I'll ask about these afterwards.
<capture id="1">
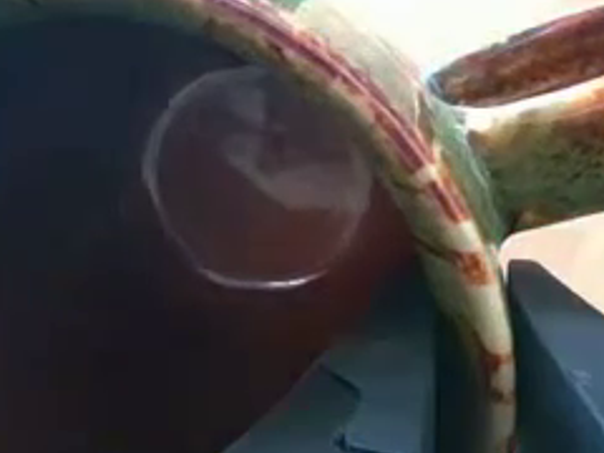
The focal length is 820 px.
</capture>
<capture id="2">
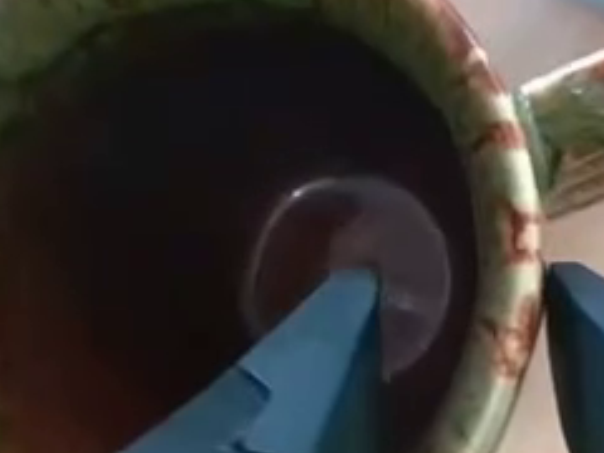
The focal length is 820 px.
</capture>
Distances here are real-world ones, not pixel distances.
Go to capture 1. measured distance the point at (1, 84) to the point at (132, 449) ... 64 mm.
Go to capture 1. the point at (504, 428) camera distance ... 87 mm.
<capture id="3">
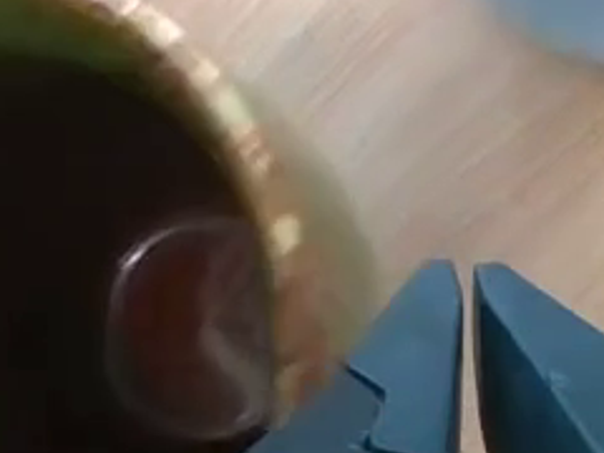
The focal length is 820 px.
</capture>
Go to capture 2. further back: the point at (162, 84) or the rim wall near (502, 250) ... The point at (162, 84).
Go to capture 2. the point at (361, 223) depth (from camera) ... 176 mm.
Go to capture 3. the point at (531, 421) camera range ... 79 mm.
